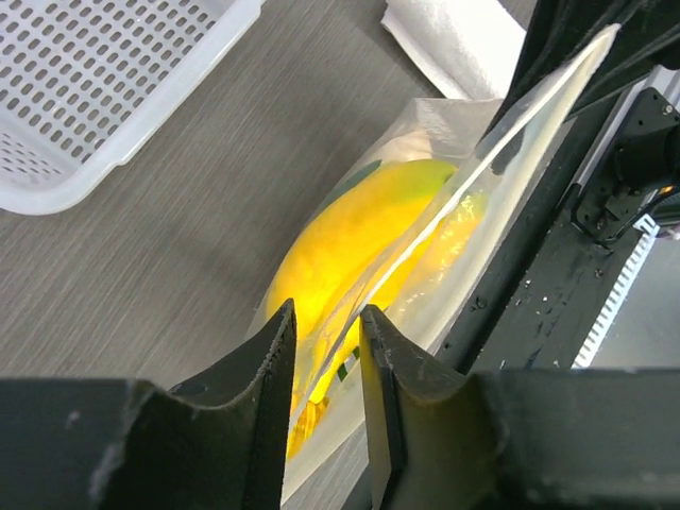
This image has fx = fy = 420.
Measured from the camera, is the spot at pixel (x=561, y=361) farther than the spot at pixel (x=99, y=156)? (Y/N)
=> Y
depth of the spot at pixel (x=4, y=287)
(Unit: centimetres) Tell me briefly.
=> The depth is 32 cm.
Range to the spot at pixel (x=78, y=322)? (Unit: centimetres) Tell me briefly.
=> The spot at pixel (x=78, y=322) sits about 34 cm away.
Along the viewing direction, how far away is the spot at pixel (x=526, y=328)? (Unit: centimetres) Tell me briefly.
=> Depth: 45 cm.
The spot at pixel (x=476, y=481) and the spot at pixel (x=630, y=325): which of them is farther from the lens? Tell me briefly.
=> That's the spot at pixel (x=630, y=325).
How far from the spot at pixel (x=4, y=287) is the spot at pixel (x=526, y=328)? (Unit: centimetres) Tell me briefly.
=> Roughly 48 cm in a straight line.
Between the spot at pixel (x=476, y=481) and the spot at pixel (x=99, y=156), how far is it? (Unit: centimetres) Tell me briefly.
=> Roughly 28 cm in a straight line.
